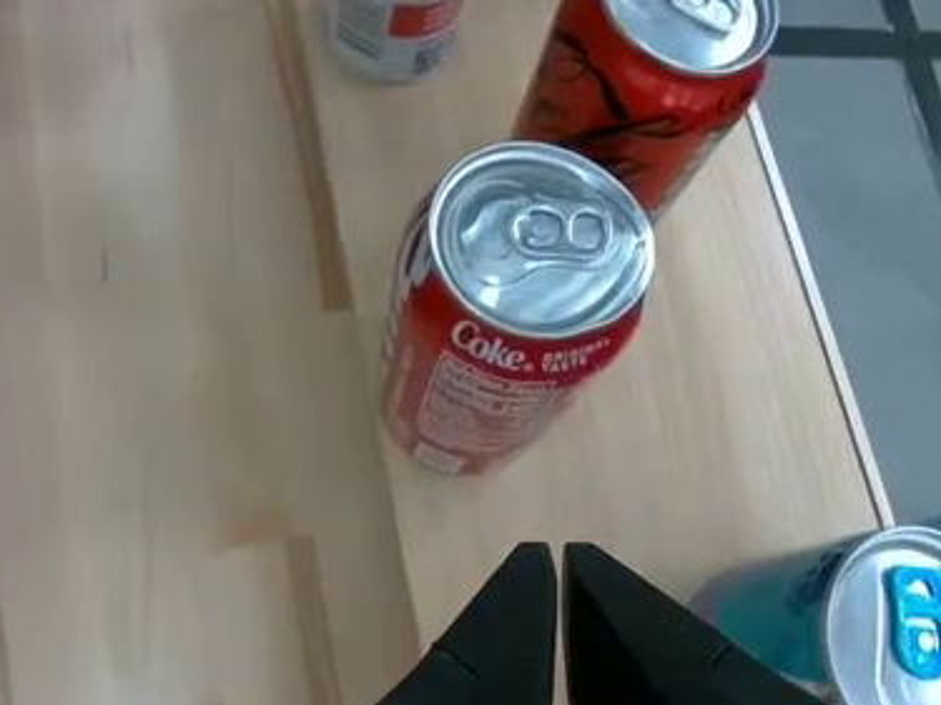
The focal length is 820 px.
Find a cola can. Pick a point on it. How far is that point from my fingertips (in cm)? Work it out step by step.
Where the fingertips would meet: at (573, 582), depth: about 10.9 cm
Cola can: at (390, 36), depth: about 31.5 cm
Forward = object depth - fingertip depth = 31.5 - 10.9 = 20.6 cm
Right of the fingertips: about -5.1 cm
Down from the fingertips: about -17.7 cm
Straight-line distance = sqrt(forward^2 + right^2 + down^2) = sqrt(20.6^2 + (-5.1)^2 + (-17.7)^2) = 27.6 cm
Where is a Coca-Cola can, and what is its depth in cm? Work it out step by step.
Pixel: (525, 267)
Edges: (414, 218), (581, 385)
Size in pixels = sqrt((581 - 414)^2 + (385 - 218)^2) = 236 px
True size: about 5.8 cm
Depth = focal length * true size / size in pixels = 820 * 5.8 / 236 = 20.2 cm
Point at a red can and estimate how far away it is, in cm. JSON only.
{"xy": [653, 63], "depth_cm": 22.2}
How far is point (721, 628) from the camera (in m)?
0.218
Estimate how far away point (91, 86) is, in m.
0.362
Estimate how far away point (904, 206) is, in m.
1.553
